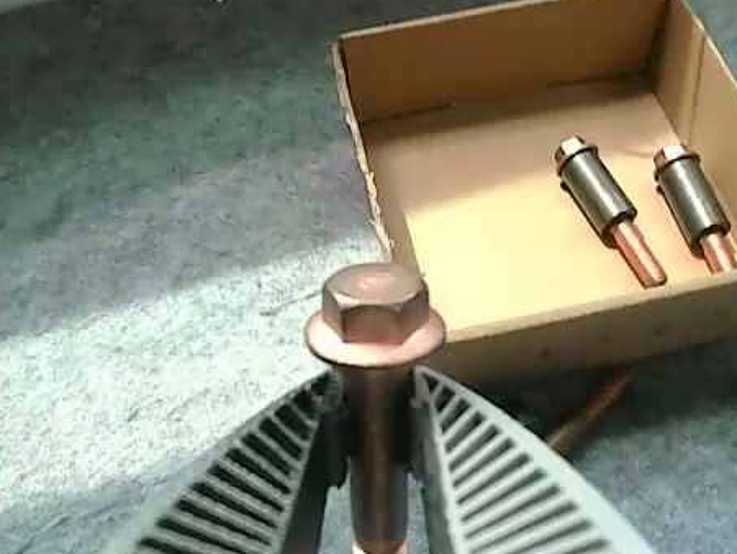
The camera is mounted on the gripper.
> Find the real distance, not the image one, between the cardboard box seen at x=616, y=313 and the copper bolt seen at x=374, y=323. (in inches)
Straight line: 6.2 in.
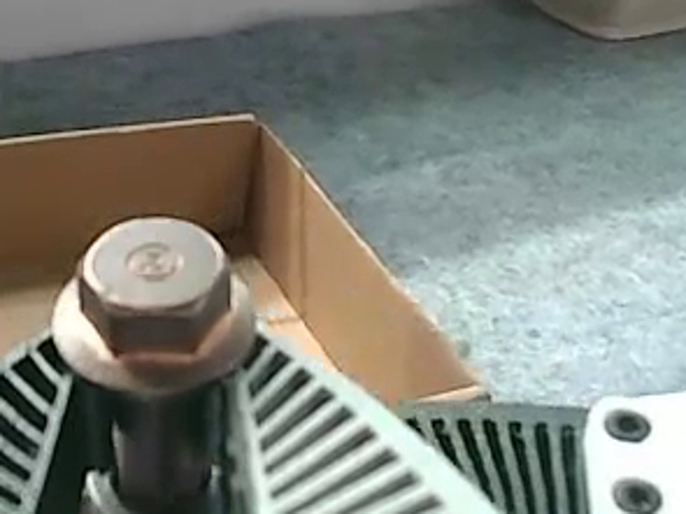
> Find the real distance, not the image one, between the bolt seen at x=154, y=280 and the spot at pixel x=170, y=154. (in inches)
Straight line: 10.7 in.
